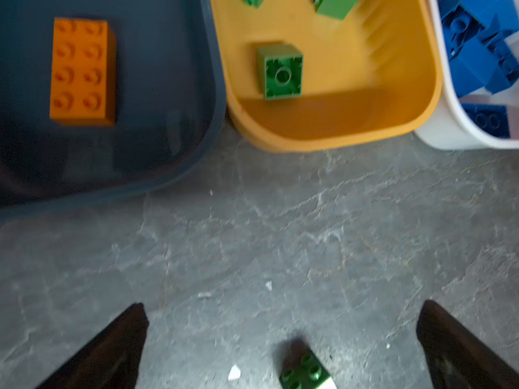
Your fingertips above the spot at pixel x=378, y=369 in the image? yes
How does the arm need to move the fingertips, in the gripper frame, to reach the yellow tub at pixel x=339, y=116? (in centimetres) 5.3 cm to the right; 0.9 cm up; 17.6 cm forward
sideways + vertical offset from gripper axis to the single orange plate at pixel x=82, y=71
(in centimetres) 12.9 cm to the left; 5.5 cm up
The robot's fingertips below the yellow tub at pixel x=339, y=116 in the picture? yes
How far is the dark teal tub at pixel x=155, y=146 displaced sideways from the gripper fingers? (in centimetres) 9.1 cm to the left
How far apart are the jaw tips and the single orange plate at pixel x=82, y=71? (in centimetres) roughly 18.9 cm
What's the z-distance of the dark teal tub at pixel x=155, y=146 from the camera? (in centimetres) roughly 20.3 cm
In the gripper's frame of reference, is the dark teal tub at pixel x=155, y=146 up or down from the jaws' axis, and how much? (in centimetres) 0.5 cm up
